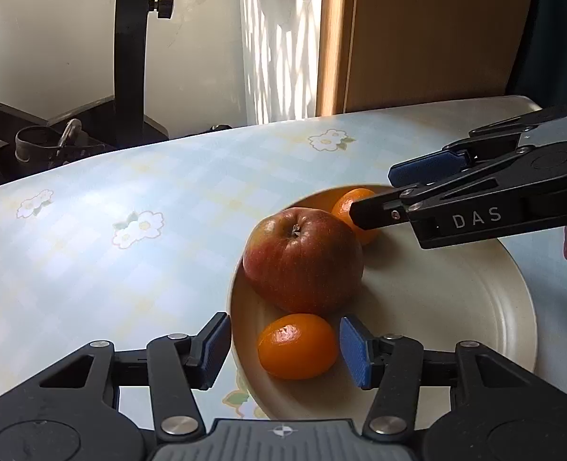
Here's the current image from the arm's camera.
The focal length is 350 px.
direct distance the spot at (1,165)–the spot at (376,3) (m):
0.785
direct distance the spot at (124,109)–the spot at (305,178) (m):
0.498
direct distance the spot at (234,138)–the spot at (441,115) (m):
0.250
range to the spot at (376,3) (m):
0.321
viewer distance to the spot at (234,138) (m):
0.350
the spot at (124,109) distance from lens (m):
0.622
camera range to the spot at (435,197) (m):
0.149
